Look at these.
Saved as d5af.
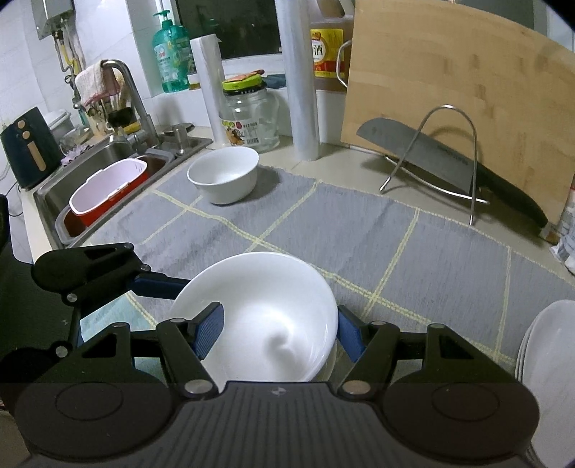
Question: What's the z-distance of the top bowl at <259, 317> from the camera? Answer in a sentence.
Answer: The top bowl at <259, 317> sits about 17.7 centimeters away.

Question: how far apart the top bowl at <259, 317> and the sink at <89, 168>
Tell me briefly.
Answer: About 100.7 centimeters, straight-line.

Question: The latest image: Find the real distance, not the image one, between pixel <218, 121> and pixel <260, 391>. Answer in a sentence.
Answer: It comes to 56.0 centimeters.

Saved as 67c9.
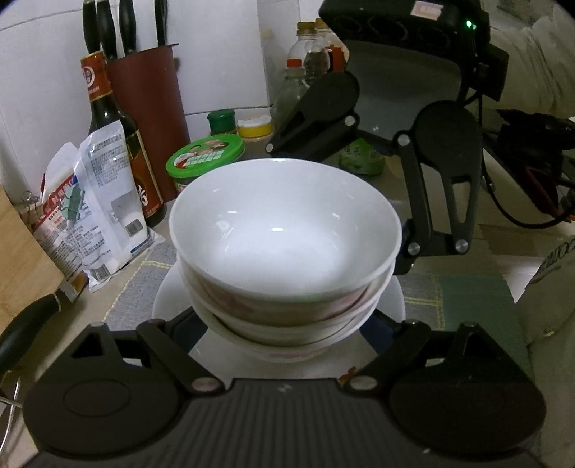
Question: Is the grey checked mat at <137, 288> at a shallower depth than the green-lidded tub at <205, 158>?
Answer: yes

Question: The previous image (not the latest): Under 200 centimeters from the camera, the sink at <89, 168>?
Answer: yes

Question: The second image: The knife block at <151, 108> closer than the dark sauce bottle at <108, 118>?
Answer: no

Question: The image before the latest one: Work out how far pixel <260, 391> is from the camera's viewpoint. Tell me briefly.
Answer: About 5.4 centimeters from the camera.

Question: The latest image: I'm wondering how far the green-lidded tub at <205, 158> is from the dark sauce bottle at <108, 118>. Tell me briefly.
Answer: Estimated: 13.1 centimeters.

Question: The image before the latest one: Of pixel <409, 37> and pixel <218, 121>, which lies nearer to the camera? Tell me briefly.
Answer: Pixel <409, 37>, I think.

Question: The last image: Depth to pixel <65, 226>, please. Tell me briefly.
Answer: Around 20.9 centimeters.

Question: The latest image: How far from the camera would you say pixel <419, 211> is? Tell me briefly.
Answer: 13.2 centimeters.

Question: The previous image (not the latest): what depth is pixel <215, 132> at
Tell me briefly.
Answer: 54.2 centimeters.

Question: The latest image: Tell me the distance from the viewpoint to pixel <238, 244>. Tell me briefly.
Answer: Roughly 15.5 centimeters from the viewpoint.

